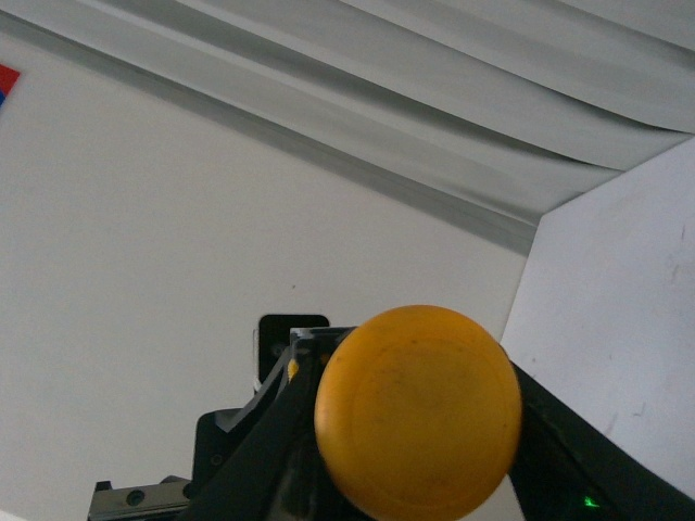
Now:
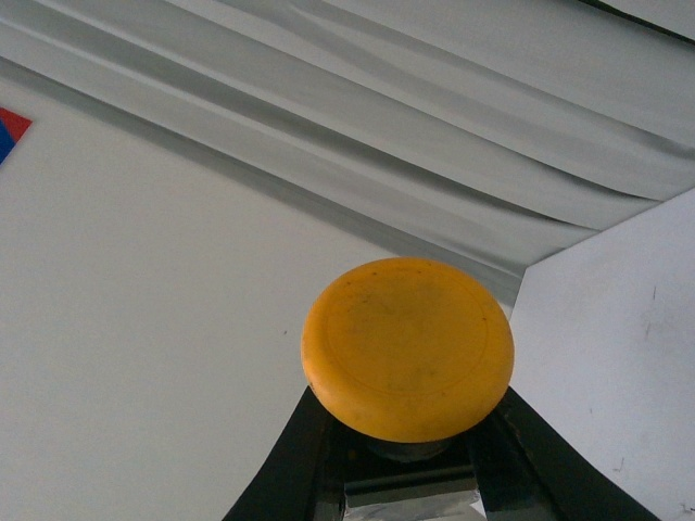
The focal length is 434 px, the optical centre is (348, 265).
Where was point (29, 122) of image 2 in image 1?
[18, 74]
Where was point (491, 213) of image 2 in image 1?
[506, 155]
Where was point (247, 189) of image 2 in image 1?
[248, 139]
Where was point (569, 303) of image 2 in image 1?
[588, 249]
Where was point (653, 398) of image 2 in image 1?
[679, 342]
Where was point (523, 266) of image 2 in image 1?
[539, 213]
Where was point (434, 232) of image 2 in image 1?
[446, 180]
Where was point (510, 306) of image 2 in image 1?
[524, 256]
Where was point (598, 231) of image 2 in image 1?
[622, 172]
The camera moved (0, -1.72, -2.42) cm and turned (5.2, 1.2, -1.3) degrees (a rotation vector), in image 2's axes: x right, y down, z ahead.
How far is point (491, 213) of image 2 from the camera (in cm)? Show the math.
In image 1: (506, 155)
Lens distortion: small
Corrected for the turn = (506, 155) rotated by (-5.2, -1.2, 1.3) degrees = (495, 200)
Shift in y = 200 − 213 = -13 px
Pixels from centre = 200 − 265 = -65 px
Depth = (focal length × move down − pixels from centre × move ahead) ÷ shift = (434 × (-1.72) − (-65) × (-2.42)) ÷ (-13) = (-746.48 − 157.3) ÷ (-13) = -903.78 ÷ (-13) = 69.5 cm
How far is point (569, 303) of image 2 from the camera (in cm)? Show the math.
In image 1: (588, 249)
Lens distortion: small
Corrected for the turn = (588, 249) rotated by (-5.2, -1.2, 1.3) degrees = (576, 294)
Shift in y = 294 − 303 = -9 px, too small to triangulate
Depth ≈ 68.2 cm
